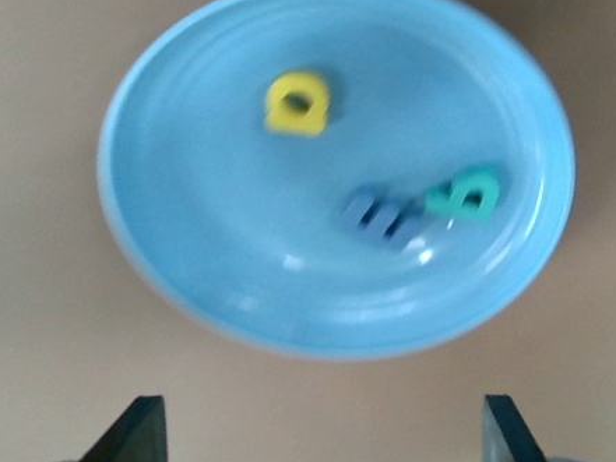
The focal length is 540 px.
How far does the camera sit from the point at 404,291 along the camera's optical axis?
28.1 cm

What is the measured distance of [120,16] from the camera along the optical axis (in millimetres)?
210

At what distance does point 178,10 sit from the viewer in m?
0.207

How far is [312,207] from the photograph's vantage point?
255 mm

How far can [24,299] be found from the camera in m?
0.317

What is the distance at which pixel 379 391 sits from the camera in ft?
1.165

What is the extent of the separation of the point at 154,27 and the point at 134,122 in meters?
0.038

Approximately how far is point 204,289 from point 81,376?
139 millimetres

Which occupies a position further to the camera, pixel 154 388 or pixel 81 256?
pixel 154 388

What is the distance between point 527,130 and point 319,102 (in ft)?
0.285

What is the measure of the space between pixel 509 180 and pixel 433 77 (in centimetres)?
6.0

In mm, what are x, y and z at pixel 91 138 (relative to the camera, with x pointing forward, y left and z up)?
(246, 95, 41)

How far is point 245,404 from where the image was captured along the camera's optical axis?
37.1 cm

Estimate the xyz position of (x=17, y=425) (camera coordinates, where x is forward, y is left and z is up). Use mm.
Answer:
(401, 200, -134)

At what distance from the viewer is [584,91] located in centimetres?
21.3

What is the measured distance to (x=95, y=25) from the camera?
0.213 metres

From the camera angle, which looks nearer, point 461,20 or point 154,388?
point 461,20

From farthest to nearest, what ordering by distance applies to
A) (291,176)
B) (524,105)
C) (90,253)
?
1. (90,253)
2. (291,176)
3. (524,105)

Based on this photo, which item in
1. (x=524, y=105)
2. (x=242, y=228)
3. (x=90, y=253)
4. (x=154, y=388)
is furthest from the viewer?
(x=154, y=388)

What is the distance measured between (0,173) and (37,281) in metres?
0.070

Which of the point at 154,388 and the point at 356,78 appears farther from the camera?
the point at 154,388

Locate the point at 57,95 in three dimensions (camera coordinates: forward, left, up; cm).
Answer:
(23.4, 10.4, 5.7)

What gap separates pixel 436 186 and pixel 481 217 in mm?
25
